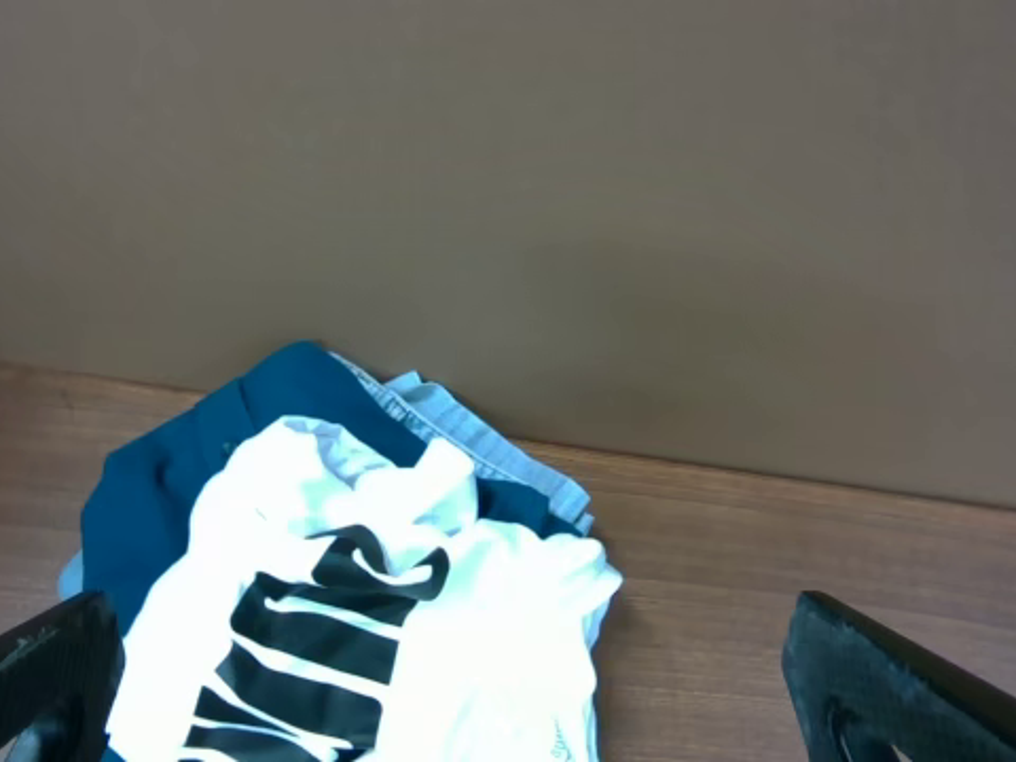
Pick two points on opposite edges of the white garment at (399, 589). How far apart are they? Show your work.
Actual size ≈ 23.9 cm
Edge pixels: (153, 589), (614, 589)
Size in pixels = 614 - 153 = 461 px
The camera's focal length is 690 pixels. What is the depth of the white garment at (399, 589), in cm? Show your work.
Depth = focal length · actual size / size in pixels = 690 · 23.9 / 461 = 35.8 cm
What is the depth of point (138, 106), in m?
0.329
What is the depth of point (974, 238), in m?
0.333
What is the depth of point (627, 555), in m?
0.496
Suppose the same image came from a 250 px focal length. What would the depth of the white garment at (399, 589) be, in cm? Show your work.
Depth = focal length · actual size / size in pixels = 250 · 23.9 / 461 = 13.0 cm
